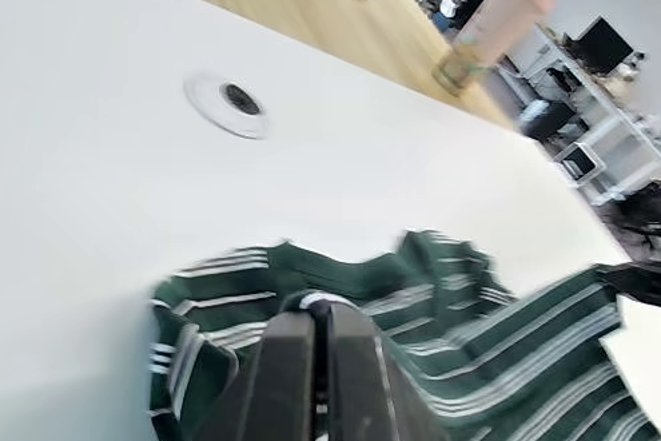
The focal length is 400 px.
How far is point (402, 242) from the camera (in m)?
0.30
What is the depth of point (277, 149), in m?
0.28
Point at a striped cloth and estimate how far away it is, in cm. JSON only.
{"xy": [514, 380], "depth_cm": 25.1}
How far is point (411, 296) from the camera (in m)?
0.26
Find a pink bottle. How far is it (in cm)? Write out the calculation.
Pixel: (486, 26)
Endpoints: (475, 13), (509, 47)
Span in pixels = sqrt((509 - 475)^2 + (47 - 13)^2) = 48 px
Actual span ≈ 7.2 cm
Distance = focal length * actual span / span in pixels = 400 * 7.2 / 48 = 60.0 cm
